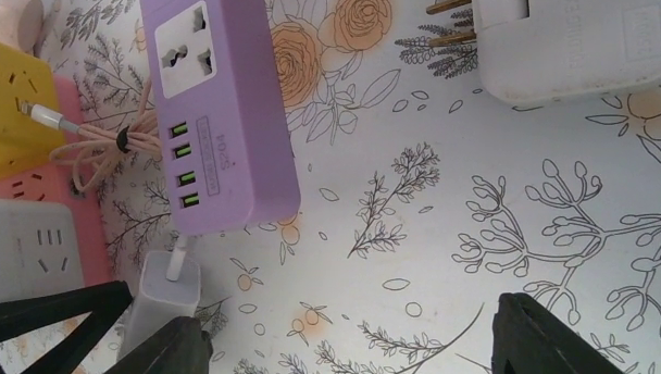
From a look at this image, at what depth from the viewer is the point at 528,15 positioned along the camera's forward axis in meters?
0.14

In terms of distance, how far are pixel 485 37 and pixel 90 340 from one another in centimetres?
21.6

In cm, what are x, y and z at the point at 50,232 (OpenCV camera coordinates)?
(-14.4, 2.3, 23.5)

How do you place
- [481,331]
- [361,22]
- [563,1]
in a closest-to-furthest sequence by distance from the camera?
[563,1]
[481,331]
[361,22]

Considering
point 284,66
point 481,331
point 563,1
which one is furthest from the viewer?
point 284,66

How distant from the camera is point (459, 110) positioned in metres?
0.17

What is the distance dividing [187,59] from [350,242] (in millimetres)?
104

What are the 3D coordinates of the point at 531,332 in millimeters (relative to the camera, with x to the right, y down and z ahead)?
(35, 25, 83)

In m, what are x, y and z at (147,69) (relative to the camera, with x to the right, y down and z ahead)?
(-0.103, -0.066, 0.258)

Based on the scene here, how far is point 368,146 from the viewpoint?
0.19m

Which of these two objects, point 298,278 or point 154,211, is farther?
point 154,211

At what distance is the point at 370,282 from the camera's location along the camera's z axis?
0.19 m

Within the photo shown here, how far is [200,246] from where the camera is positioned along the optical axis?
23.8 cm

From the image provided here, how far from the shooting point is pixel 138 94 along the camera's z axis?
0.26m

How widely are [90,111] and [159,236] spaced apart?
0.326ft

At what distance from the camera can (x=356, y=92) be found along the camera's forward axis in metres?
0.19

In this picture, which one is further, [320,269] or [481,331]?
[320,269]

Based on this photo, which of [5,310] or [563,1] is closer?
[563,1]

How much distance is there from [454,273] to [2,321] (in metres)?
0.18

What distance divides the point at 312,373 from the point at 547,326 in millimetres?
142

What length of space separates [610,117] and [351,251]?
0.335 ft

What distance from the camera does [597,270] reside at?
0.15 m

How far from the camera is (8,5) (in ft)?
0.93
